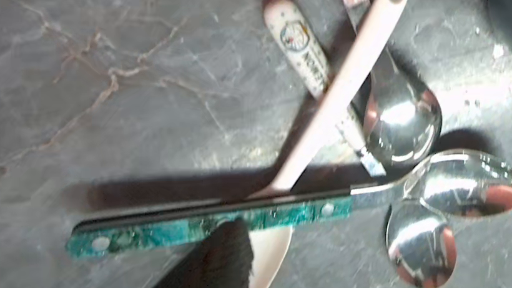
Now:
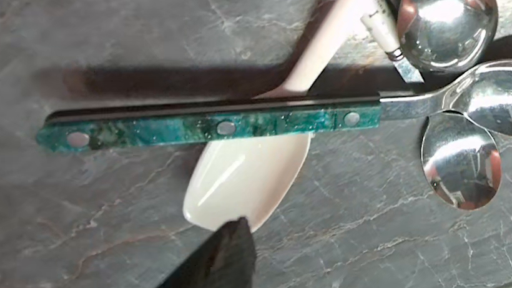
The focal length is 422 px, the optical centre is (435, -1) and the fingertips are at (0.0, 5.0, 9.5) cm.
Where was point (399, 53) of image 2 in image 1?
[366, 150]
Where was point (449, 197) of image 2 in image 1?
[411, 276]
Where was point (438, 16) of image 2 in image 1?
[394, 119]
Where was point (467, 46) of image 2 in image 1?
[420, 141]
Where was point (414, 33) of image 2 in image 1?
[376, 133]
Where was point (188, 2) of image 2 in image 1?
[197, 121]
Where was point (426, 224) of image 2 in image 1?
out of view
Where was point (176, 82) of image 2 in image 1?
[179, 189]
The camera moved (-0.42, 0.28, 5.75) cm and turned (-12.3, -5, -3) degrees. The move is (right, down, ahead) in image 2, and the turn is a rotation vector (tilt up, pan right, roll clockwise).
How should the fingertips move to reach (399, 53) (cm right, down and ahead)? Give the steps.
In image 1: (366, 150)
Lens distortion: small
With the camera's turn undone = (366, 150) rotated by (12.3, 5, 3) degrees = (401, 50)
Disparity in y = 50 - 53 = -3 px, too small to triangulate
Estimated depth: about 17.2 cm
Right of the camera: about -1.4 cm
Down from the camera: about 2.0 cm
From the fingertips = (right, down, depth) - fingertips = (-1.4, 2.0, 17.2) - (0.0, 5.0, 9.5) = (-1.4, -3.0, 7.7) cm
Is that point where the fingertips would close? no
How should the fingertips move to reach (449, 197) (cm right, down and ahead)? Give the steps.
In image 1: (411, 276)
Lens distortion: small, but non-square pixels can throw off triangulation
Estimated depth: about 20.5 cm
Right of the camera: about 0.7 cm
Down from the camera: about 9.0 cm
From the fingertips = (right, down, depth) - fingertips = (0.7, 9.0, 20.5) - (0.0, 5.0, 9.5) = (0.7, 4.0, 11.0) cm
Is that point where the fingertips would close? no
